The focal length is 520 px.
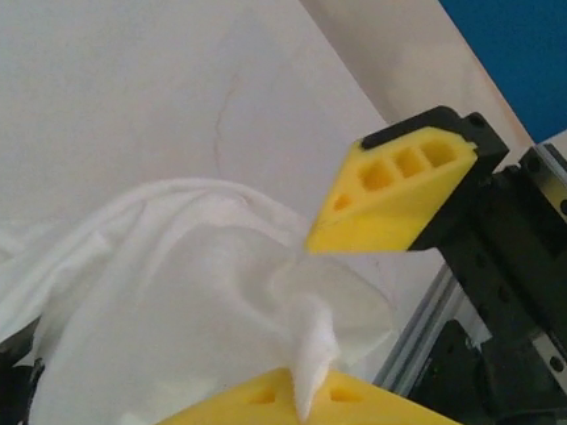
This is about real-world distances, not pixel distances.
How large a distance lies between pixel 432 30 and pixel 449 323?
0.380m

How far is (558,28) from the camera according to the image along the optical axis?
1.969ft

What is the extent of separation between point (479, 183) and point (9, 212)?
302mm

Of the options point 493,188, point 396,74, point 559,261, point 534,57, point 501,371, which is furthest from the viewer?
point 396,74

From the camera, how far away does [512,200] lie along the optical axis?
18.8 cm

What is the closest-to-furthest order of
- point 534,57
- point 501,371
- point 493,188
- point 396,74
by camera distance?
point 493,188 < point 501,371 < point 534,57 < point 396,74

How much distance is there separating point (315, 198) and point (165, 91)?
18.7 cm

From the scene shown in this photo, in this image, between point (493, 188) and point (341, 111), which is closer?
point (493, 188)

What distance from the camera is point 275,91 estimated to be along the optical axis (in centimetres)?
57.9

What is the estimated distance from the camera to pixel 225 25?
0.569 meters

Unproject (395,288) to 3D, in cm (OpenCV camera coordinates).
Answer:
(12.4, 8.4, 57.1)

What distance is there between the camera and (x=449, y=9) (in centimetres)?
65.8

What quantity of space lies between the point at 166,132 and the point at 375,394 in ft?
1.343

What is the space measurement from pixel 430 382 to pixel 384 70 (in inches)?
17.26

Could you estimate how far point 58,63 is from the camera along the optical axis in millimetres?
419

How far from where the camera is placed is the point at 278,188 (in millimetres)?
518

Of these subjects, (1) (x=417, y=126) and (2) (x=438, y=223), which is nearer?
(1) (x=417, y=126)

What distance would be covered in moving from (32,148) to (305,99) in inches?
12.77

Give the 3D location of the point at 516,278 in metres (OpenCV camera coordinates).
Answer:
(0.086, 0.024, 0.188)

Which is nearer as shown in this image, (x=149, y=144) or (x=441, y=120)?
(x=441, y=120)

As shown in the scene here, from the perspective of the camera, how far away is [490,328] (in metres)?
0.199

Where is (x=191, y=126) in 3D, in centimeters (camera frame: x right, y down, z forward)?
(-8.5, -7.9, 48.0)

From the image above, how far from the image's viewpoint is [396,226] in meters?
0.189
